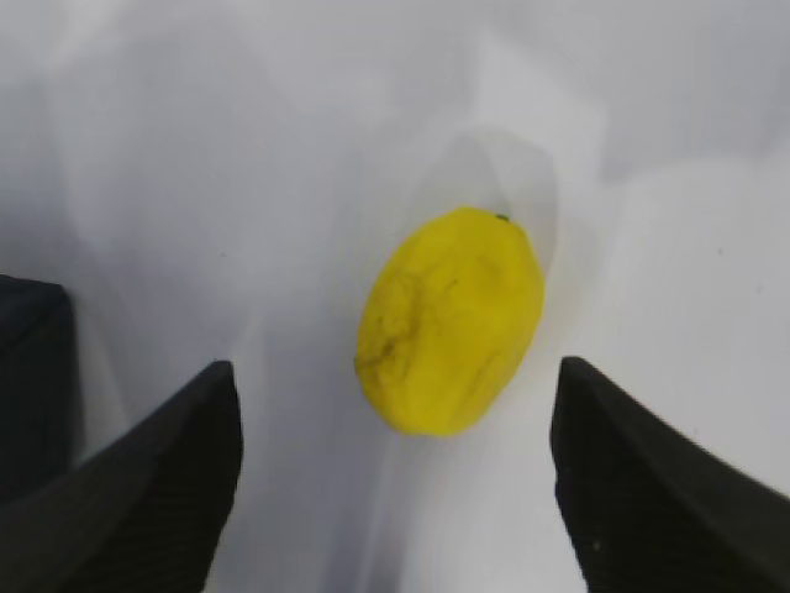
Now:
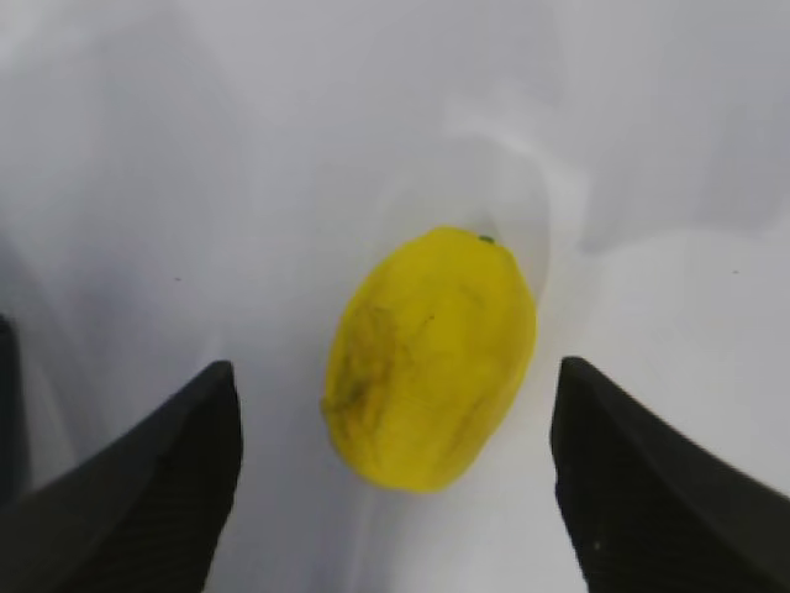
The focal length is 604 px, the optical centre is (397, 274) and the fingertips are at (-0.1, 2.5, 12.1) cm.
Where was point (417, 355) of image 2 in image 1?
[442, 313]
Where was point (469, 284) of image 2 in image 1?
[487, 256]
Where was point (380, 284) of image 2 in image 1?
[410, 254]
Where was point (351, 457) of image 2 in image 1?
[381, 405]
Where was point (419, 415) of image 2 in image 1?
[442, 366]
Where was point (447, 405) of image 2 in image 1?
[466, 358]
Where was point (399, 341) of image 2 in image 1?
[426, 302]
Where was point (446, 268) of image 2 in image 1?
[467, 243]
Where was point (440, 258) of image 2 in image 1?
[462, 235]
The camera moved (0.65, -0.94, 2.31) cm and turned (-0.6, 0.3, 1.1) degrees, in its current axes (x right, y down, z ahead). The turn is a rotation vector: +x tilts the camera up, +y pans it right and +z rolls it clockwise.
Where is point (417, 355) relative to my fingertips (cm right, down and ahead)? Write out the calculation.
Same point in image 1: (442, 313)
Lens distortion: small
Without the rotation = (442, 313) rotated by (0.6, -0.3, -1.1) degrees = (439, 306)
Parallax in y = 306 - 355 = -49 px
Pixels from centre = 306 - 274 = 32 px
Depth = (focal length · move down - pixels from centre · move ahead) / parallax = (604 · (-0.94) - 32 · 2.31) / (-49) = (-567.76 - 73.92) / (-49) = -641.68 / (-49) = 13.1 cm
Right of the camera = (x - centre x) · depth / focal length = (417 - 397) · 13.1 / 604 = 0.4 cm
Down from the camera = (y - centre y) · depth / focal length = (355 - 274) · 13.1 / 604 = 1.8 cm
Offset = (right, down, depth) - fingertips = (0.4, 1.8, 13.1) - (-0.1, 2.5, 12.1) = (0.5, -0.7, 1.0) cm
Between the fingers? maybe
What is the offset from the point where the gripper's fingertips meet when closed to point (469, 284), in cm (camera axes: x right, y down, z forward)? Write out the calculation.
Same point in image 1: (487, 256)
Lens distortion: small
Without the rotation = (487, 256) rotated by (0.6, -0.3, -1.1) degrees = (483, 248)
Parallax in y = 248 - 284 = -36 px
Pixels from centre = 248 - 274 = -26 px
Depth = (focal length · move down - pixels from centre · move ahead) / parallax = (604 · (-0.94) - (-26) · 2.31) / (-36) = (-567.76 - (-60.06)) / (-36) = -507.7 / (-36) = 14.1 cm
Right of the camera = (x - centre x) · depth / focal length = (469 - 397) · 14.1 / 604 = 1.7 cm
Down from the camera = (y - centre y) · depth / focal length = (284 - 274) · 14.1 / 604 = 0.2 cm
Offset = (right, down, depth) - fingertips = (1.7, 0.2, 14.1) - (-0.1, 2.5, 12.1) = (1.8, -2.3, 2.0) cm
Between the fingers? no
